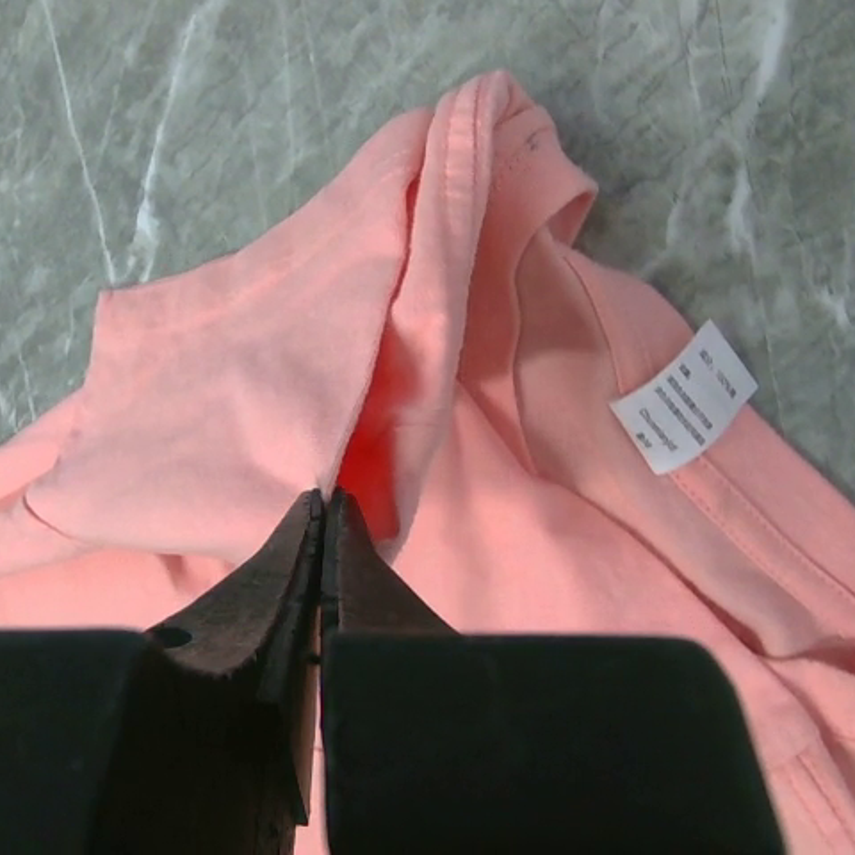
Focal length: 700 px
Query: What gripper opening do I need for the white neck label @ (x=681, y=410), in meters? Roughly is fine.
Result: Roughly 0.02 m
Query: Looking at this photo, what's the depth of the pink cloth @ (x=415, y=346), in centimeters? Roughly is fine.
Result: Roughly 17 cm
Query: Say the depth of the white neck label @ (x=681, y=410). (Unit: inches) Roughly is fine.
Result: Roughly 7 in
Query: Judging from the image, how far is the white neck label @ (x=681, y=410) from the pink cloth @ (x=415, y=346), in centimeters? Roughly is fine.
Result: Roughly 7 cm
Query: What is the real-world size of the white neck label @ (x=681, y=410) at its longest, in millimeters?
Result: Roughly 35 mm
